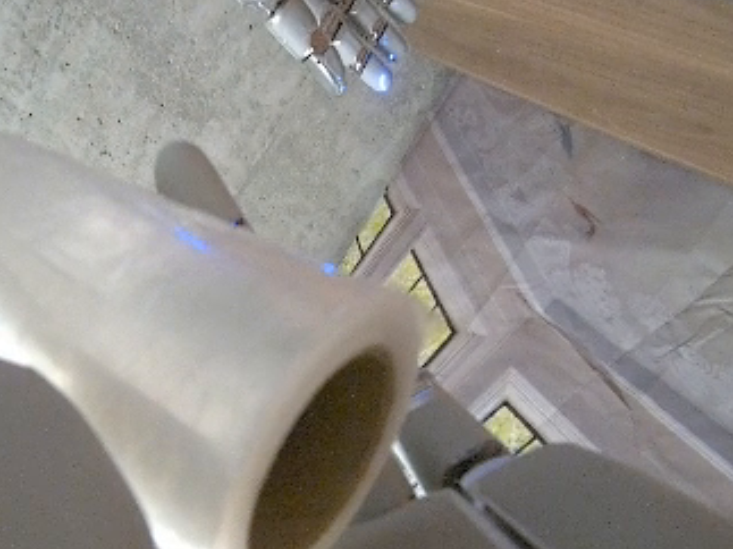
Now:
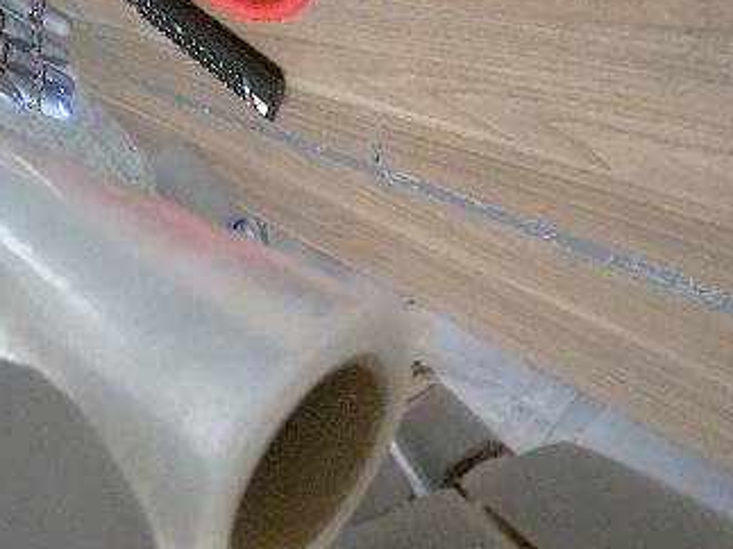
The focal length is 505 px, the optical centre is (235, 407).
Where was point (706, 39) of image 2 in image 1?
out of view
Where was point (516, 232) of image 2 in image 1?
out of view
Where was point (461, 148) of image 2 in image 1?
out of view
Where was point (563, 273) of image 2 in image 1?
out of view
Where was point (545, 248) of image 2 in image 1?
out of view
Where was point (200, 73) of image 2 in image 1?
out of view
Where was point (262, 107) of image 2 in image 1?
out of view
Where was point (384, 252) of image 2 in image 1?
out of view
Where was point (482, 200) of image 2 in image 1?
out of view
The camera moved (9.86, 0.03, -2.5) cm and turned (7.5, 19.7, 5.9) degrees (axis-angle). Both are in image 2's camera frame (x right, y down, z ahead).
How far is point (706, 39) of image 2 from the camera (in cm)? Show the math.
Same point in image 1: out of view, so can't triangulate
Depth: about 18.9 cm
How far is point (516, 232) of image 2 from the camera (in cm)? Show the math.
Same point in image 1: out of view, so can't triangulate
Depth: about 37.8 cm
